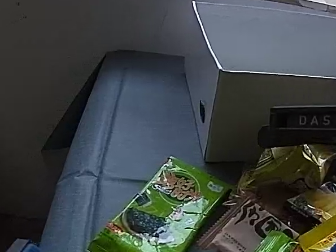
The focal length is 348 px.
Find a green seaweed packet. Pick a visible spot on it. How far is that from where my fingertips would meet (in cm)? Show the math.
Where the fingertips would meet: at (187, 231), depth ~ 13.1 cm
Green seaweed packet: at (158, 222), depth ~ 31.6 cm
Forward = object depth - fingertip depth = 31.6 - 13.1 = 18.5 cm
Right of the fingertips ~ -2.7 cm
Down from the fingertips ~ 4.1 cm
Distance = sqrt(forward**2 + right**2 + down**2) = sqrt(18.5**2 + (-2.7)**2 + 4.1**2) = 19.1 cm
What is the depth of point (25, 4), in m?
0.527
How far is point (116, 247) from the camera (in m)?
0.291
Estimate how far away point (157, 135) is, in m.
0.428
